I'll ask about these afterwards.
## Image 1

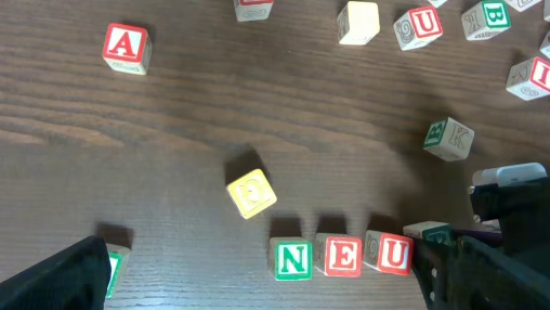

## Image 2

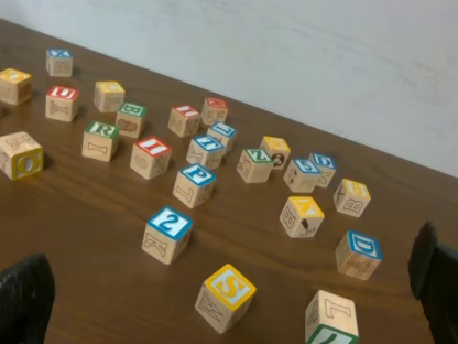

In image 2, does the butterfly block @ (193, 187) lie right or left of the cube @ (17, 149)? Right
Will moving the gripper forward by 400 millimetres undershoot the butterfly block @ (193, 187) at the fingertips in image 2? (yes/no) No
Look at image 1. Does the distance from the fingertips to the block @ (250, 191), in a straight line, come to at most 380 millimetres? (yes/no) Yes
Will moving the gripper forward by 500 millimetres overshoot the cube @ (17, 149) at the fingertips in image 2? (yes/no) Yes
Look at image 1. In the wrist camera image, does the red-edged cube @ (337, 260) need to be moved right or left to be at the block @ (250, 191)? Left
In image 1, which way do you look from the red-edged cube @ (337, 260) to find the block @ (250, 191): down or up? Up
